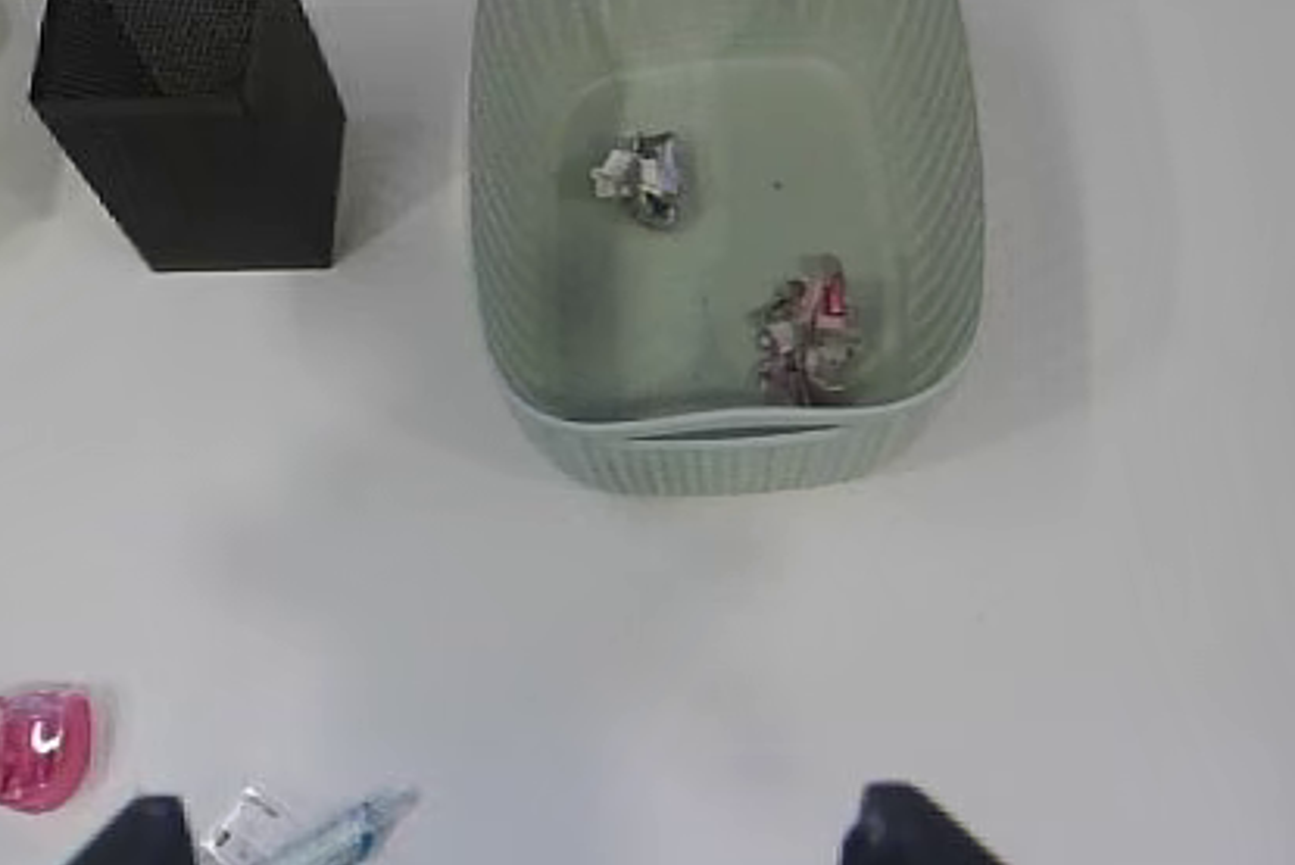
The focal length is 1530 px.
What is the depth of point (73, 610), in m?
0.541
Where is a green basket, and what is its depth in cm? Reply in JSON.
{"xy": [775, 23], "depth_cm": 56.9}
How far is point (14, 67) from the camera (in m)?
0.634
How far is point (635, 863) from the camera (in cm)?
48.4
